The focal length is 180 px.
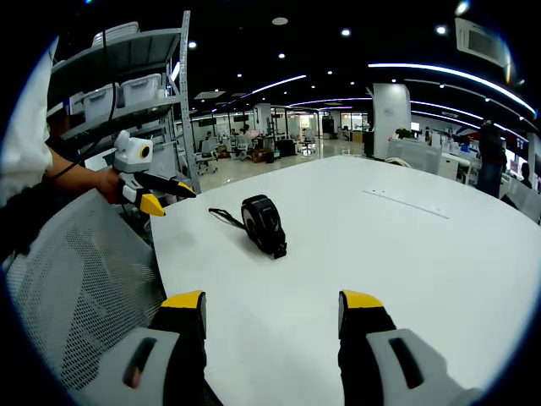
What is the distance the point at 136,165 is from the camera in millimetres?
255

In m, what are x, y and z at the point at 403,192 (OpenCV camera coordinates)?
(0.440, -0.058, 0.488)

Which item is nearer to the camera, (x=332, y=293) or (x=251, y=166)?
(x=332, y=293)

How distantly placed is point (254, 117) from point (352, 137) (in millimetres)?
3368

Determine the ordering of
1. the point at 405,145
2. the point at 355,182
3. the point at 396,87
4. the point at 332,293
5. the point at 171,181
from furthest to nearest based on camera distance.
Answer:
the point at 396,87
the point at 405,145
the point at 355,182
the point at 171,181
the point at 332,293

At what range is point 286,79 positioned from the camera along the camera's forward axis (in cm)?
423.0

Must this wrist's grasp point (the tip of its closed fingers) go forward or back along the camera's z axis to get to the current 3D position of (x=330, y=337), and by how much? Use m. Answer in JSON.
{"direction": "forward", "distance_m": 0.026}

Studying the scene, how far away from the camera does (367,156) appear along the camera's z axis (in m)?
4.75

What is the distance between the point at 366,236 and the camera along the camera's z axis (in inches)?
12.29

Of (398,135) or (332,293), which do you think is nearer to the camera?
(332,293)

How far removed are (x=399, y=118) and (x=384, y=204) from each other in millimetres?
5135

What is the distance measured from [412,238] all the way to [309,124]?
587.8 centimetres

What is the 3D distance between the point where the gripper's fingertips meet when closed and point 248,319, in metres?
0.10

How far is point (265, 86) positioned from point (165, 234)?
587.2 centimetres

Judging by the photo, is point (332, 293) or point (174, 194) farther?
point (174, 194)

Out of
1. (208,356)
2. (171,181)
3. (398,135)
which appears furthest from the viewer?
(398,135)

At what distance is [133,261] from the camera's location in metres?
0.23

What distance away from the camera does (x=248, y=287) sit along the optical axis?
0.23m

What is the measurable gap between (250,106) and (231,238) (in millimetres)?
6108

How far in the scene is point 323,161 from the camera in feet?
3.17

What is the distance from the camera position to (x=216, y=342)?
153 millimetres

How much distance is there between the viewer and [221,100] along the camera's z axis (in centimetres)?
501.2

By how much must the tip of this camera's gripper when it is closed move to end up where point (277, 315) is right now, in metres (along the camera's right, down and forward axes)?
(0.001, 0.066, 0.064)

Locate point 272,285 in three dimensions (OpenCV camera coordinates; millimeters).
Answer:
(-1, 106, 235)

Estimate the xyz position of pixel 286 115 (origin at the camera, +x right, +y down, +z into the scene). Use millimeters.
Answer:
(405, -3021, 5186)

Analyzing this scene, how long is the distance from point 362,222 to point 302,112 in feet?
19.34

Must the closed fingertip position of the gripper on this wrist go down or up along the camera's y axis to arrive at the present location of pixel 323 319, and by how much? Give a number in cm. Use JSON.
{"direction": "down", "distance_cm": 6.7}
